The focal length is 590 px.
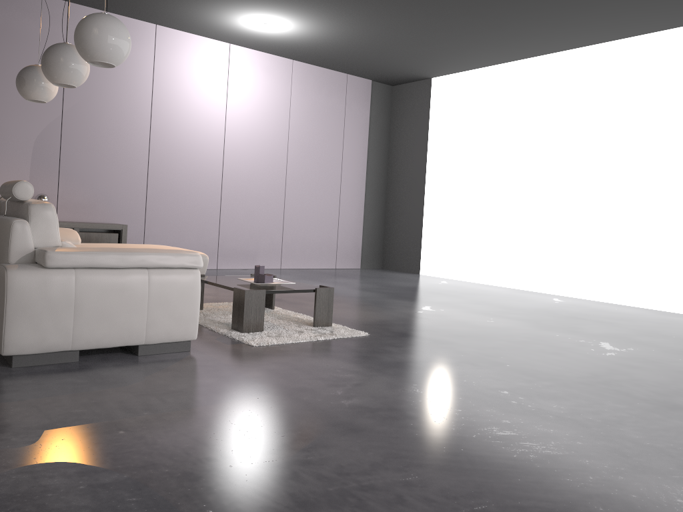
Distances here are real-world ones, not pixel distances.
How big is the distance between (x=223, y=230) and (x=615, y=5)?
17.2 ft

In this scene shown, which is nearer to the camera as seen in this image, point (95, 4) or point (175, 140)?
point (95, 4)

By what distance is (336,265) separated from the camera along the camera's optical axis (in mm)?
9098

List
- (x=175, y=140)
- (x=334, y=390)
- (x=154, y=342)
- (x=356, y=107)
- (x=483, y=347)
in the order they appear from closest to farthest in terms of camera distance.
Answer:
(x=334, y=390)
(x=154, y=342)
(x=483, y=347)
(x=175, y=140)
(x=356, y=107)

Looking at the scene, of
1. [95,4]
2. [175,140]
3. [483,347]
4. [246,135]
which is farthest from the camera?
[246,135]

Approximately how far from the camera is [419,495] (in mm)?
1644

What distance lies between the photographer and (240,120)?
26.1 ft

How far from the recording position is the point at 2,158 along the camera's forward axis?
6252 millimetres

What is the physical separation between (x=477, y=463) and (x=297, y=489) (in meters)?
0.61

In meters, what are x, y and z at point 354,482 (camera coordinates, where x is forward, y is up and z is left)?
(1.70, -0.74, -0.04)

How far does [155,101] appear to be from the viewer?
7241 mm

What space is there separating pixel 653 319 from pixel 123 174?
5.92 metres

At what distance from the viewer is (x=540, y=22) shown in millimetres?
6331

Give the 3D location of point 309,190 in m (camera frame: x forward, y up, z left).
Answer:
(8.72, 0.54, 0.47)

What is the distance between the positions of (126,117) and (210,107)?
111cm

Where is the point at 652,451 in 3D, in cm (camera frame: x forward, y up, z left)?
(209, -80, -110)

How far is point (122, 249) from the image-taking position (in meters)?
2.97

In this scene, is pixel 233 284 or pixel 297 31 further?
pixel 297 31

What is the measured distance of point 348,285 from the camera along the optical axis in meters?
6.93

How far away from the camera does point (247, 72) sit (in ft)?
26.2

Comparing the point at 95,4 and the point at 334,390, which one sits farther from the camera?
the point at 95,4

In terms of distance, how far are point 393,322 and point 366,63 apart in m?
4.93

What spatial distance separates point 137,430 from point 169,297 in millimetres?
1114
